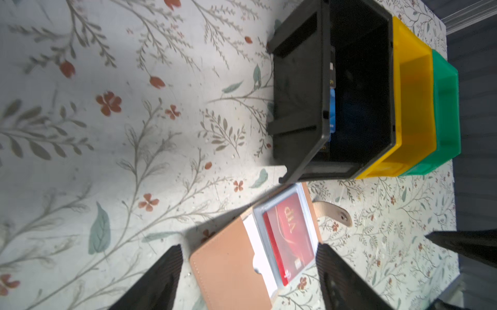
If this picture were projected onto a screen, which side would the black bin at column 347, row 27 be on for the audience in front: right or left?
Answer: right
Moving sideways at a steady speed, the black bin at column 347, row 27 would exit the picture slowest by heading which way, left or right?
Answer: left
Judged from the camera's view, is the sentence 'the red card at column 283, row 217 is not on the gripper's left' false or true?
Answer: true
Measuring the gap starting at the red card at column 283, row 217 and ending at the gripper, which direction would the ruler point, from the camera's view, left or right?
Answer: left
